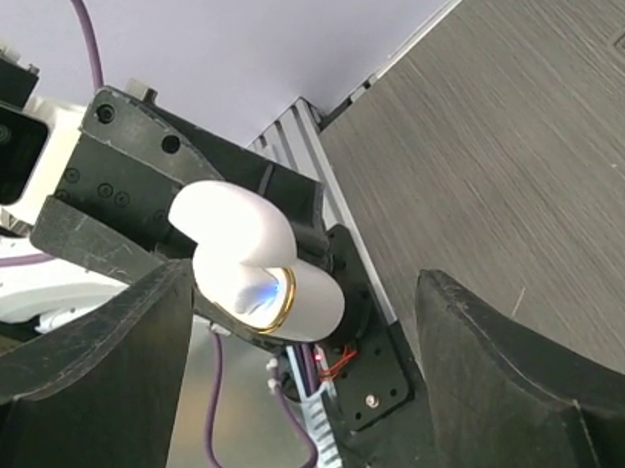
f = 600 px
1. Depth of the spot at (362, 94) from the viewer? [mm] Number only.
679
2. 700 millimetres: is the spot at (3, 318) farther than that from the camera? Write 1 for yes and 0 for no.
0
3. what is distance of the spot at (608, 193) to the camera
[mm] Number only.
440
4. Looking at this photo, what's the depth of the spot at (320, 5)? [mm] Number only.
664
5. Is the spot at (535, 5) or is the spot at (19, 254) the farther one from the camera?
spot at (535, 5)
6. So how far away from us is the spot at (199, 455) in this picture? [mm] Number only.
651
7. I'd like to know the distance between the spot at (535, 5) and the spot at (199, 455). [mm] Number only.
566
